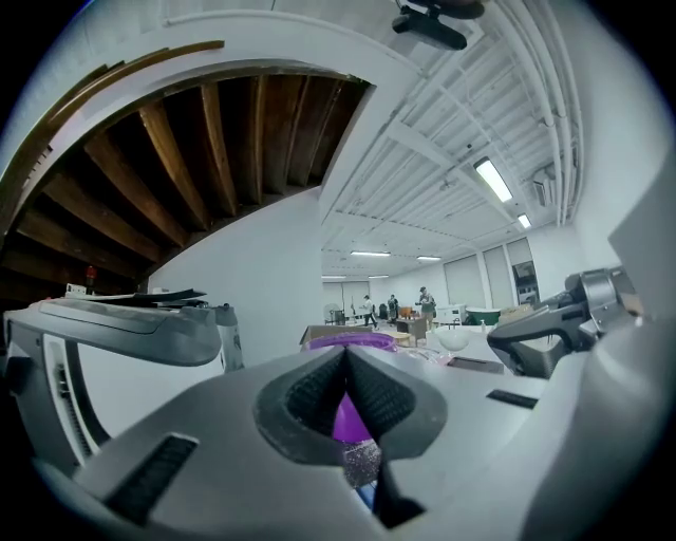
From where this photo was taken, how far away is the bowl at x=355, y=340, in m?

approx. 0.33 metres

What depth would a depth sensor at the camera report for the spot at x=312, y=254, in m?

approx. 1.74 metres

the spot at x=404, y=265 vs the spot at x=271, y=283, which is further away

the spot at x=404, y=265

